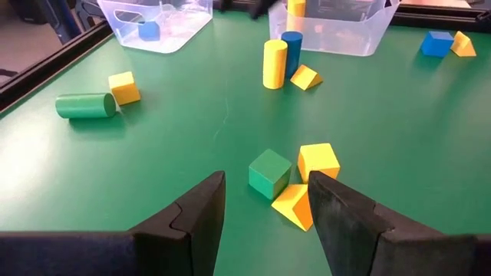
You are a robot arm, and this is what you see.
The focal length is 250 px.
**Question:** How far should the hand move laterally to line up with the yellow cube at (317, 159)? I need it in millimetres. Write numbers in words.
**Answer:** Fifty-six millimetres to the right

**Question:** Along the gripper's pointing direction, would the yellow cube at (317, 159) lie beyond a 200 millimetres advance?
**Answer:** Nope

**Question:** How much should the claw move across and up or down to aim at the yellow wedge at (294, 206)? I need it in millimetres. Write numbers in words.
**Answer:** Thirty millimetres to the right, seventy-one millimetres down

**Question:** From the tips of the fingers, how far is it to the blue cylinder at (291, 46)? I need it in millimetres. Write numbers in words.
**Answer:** Two hundred seventy-four millimetres

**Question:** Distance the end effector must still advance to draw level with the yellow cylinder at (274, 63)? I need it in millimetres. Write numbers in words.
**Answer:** Two hundred forty-six millimetres

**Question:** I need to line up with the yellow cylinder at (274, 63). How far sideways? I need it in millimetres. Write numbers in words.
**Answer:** Twenty-five millimetres to the right

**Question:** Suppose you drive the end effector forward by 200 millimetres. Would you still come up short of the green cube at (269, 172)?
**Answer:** Nope

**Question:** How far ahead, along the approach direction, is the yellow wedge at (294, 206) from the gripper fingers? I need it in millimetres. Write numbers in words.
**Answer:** Eighty-five millimetres

